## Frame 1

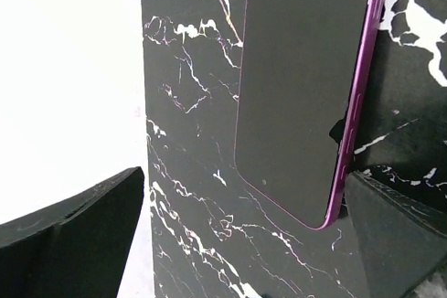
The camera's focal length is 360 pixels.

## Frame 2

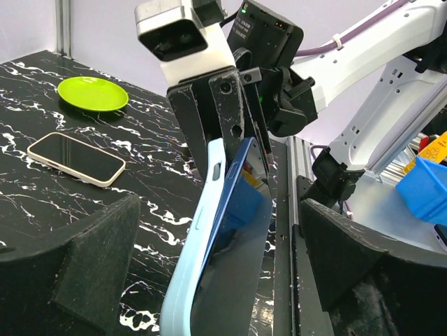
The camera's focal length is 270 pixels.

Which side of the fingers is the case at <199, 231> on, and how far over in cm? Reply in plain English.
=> 0.9 centimeters to the left to line up with the case at <199, 231>.
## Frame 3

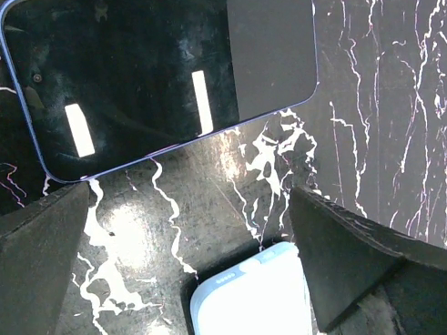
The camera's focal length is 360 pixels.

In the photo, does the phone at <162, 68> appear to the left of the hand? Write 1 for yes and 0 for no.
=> 1
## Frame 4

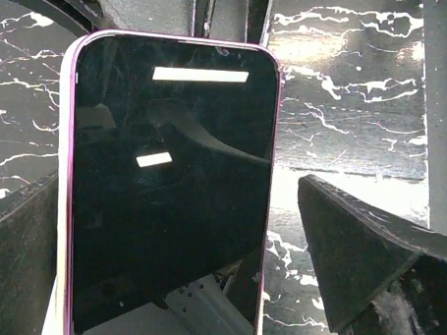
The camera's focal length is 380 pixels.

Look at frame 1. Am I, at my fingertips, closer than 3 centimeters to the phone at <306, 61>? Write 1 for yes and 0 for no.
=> 0
